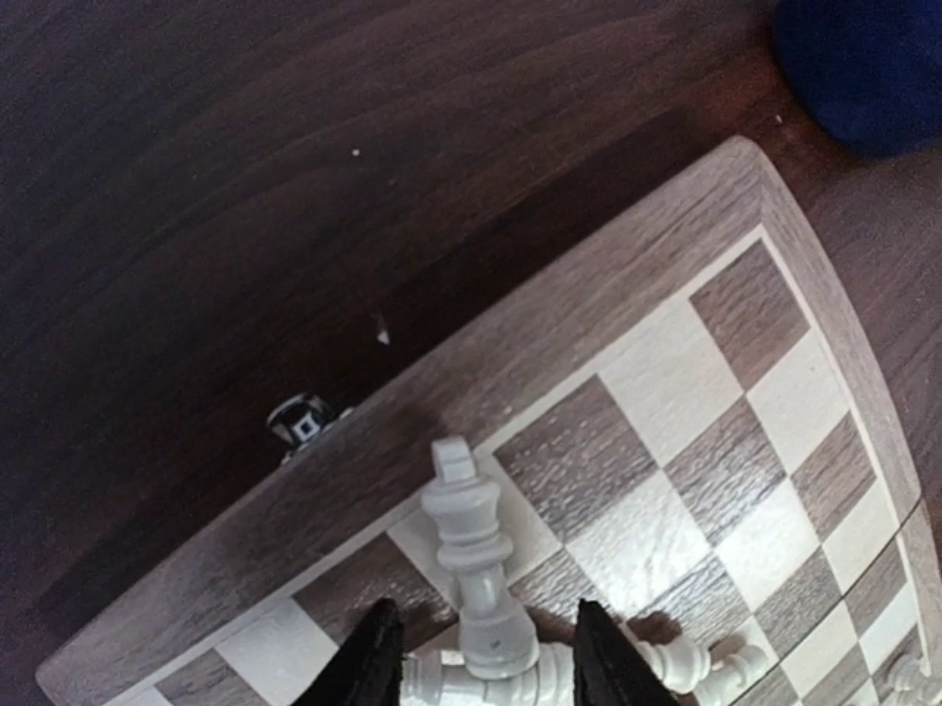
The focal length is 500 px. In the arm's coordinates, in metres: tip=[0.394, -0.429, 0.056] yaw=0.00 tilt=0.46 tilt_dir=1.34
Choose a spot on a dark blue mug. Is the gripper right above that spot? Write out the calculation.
Dark blue mug: at (858, 59)
Going straight down, the gripper lands at: (487, 614)
Gap right in the picture ≈ 0.121 m
Gap up in the picture ≈ 0.154 m
Picture right, in the arm's axes = (cos(yaw), sin(yaw)) = (cos(0.00), sin(0.00)) = (1.000, 0.000)
Picture up, in the arm's axes = (-sin(yaw), cos(yaw)) = (0.000, 1.000)
Move = gap right × picture right + gap up × picture up = 0.121 × (1.000, 0.000) + 0.154 × (0.000, 1.000) = (0.121, 0.154) m
New position = tip + move = (0.394, -0.429) + (0.121, 0.154) = (0.515, -0.275) m
Length of the move = √(0.121² + 0.154²) = 0.196 m
Lined up (within 0.02 m)? 0.196 ≥ 0.02, so no
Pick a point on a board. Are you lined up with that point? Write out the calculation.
Board: at (671, 403)
Going straight down, the gripper lands at: (487, 614)
Gap right in the picture ≈ 0.047 m
Gap up in the picture ≈ 0.044 m
Picture right, in the arm's axes = (cos(yaw), sin(yaw)) = (cos(0.00), sin(0.00)) = (1.000, 0.000)
Picture up, in the arm's axes = (-sin(yaw), cos(yaw)) = (0.000, 1.000)
Move = gap right × picture right + gap up × picture up = 0.047 × (1.000, 0.000) + 0.044 × (0.000, 1.000) = (0.047, 0.044) m
New position = tip + move = (0.394, -0.429) + (0.047, 0.044) = (0.441, -0.385) m
Length of the move = √(0.047² + 0.044²) = 0.064 m
Lined up (within 0.02 m)? 0.064 ≥ 0.02, so no
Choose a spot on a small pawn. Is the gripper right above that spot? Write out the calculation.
Small pawn: at (741, 669)
Going straight down, the gripper lands at: (487, 614)
Gap right in the picture ≈ 0.074 m
Gap up in the picture ≈ -0.033 m
Picture right, in the arm's axes = (cos(yaw), sin(yaw)) = (cos(0.00), sin(0.00)) = (1.000, 0.000)
Picture up, in the arm's axes = (-sin(yaw), cos(yaw)) = (0.000, 1.000)
Move = gap right × picture right + gap up × picture up = 0.074 × (1.000, 0.000) + (-0.033) × (0.000, 1.000) = (0.074, -0.033) m
New position = tip + move = (0.394, -0.429) + (0.074, -0.033) = (0.468, -0.462) m
Length of the move = √(0.074² + (-0.033)²) = 0.081 m
Lined up (within 0.02 m)? 0.081 ≥ 0.02, so no
